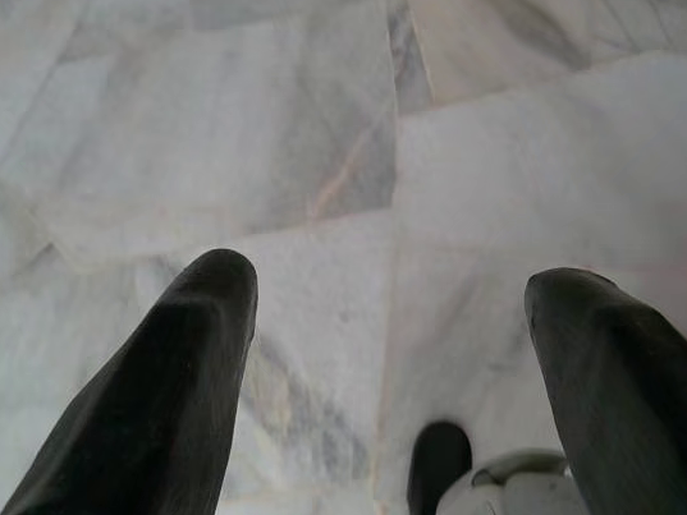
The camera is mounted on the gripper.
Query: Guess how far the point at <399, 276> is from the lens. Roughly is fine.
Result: 26 in
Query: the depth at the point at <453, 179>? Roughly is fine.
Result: 27 in
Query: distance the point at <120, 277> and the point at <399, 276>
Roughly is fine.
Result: 15 in
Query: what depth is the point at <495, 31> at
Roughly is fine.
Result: 29 in
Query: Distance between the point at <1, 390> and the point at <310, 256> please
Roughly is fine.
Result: 17 in
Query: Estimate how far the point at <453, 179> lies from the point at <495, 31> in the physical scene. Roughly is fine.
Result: 9 in
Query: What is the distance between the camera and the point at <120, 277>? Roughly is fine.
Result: 28 in
